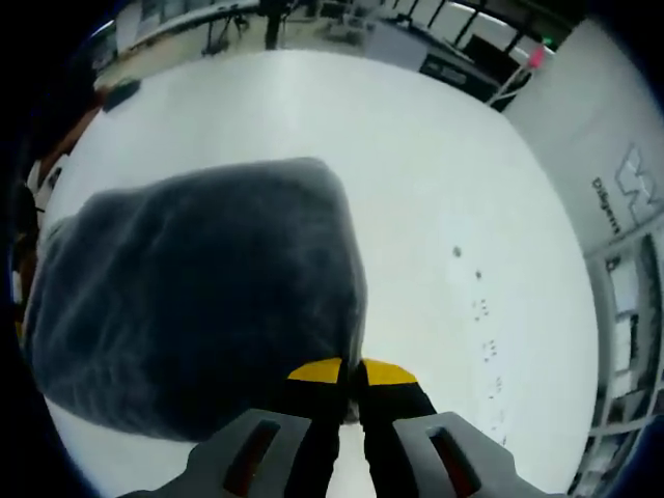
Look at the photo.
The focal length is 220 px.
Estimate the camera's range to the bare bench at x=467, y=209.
22.0 cm
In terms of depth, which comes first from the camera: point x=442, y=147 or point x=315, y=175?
point x=315, y=175
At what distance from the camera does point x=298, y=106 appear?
21.3 cm
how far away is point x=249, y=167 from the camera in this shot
15.7 cm
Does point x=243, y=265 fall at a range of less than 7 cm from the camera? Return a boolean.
false
